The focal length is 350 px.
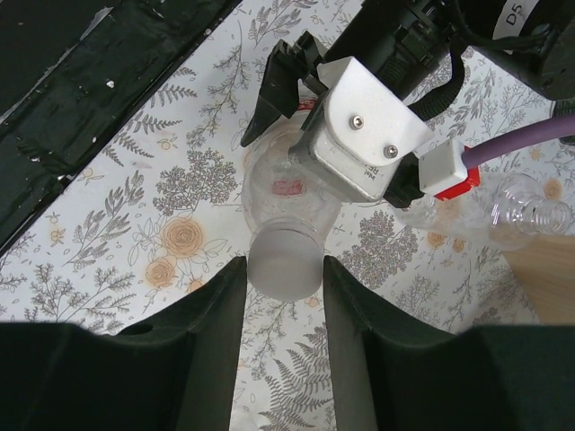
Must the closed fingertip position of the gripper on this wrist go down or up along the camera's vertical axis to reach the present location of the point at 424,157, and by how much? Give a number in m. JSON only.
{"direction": "up", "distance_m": 0.045}

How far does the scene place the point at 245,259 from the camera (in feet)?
0.464

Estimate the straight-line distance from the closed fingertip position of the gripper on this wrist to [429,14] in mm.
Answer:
148

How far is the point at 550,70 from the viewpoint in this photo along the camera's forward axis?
14.3cm

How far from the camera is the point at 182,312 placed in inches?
3.39

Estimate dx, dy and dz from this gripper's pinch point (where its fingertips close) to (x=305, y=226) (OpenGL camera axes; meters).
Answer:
(0.009, 0.016, -0.004)

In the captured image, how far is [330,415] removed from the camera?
437 mm

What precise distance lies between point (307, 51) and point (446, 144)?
128 mm

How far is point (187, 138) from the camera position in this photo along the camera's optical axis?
13.42 inches

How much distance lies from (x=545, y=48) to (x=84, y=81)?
335mm

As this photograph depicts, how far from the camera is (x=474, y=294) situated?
483 mm

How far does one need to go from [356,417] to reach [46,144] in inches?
13.47

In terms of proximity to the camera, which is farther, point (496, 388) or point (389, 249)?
point (389, 249)

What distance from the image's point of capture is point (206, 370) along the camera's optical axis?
0.242 ft

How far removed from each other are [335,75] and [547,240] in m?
0.385

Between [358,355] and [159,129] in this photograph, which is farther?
[159,129]

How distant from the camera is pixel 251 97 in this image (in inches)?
13.92

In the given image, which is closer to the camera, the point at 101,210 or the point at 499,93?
the point at 101,210

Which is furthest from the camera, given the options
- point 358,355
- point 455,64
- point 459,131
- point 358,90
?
point 459,131

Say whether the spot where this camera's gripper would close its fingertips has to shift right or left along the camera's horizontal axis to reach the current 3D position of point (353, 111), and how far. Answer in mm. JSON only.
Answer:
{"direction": "right", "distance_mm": 27}

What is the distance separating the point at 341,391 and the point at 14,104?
34.7 cm

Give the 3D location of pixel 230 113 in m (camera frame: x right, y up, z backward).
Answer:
(-0.057, 0.105, -0.350)

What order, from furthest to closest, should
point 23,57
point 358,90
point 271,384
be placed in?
point 271,384 → point 23,57 → point 358,90

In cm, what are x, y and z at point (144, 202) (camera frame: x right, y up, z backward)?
(-13.7, 1.6, -33.7)

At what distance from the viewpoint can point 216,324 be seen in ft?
0.277

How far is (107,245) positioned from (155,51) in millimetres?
187

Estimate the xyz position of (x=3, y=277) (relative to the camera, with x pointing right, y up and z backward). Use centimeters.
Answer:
(-25.2, -5.2, -30.9)
